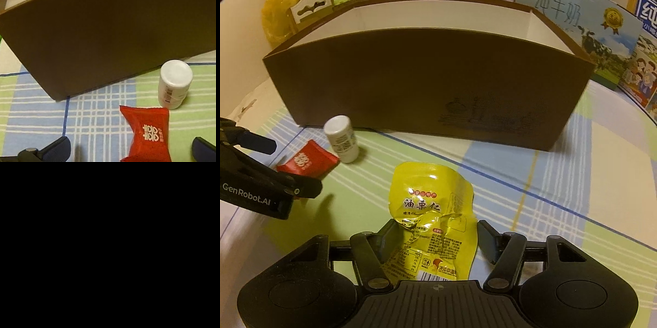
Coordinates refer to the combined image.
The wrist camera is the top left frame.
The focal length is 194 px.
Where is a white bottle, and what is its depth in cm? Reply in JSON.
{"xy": [174, 83], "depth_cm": 15.0}
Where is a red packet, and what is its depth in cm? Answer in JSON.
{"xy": [149, 137], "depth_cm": 15.0}
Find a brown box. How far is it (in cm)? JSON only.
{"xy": [136, 13], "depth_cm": 13.1}
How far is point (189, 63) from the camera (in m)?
0.214
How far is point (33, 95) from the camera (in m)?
0.202
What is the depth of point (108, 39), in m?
0.145
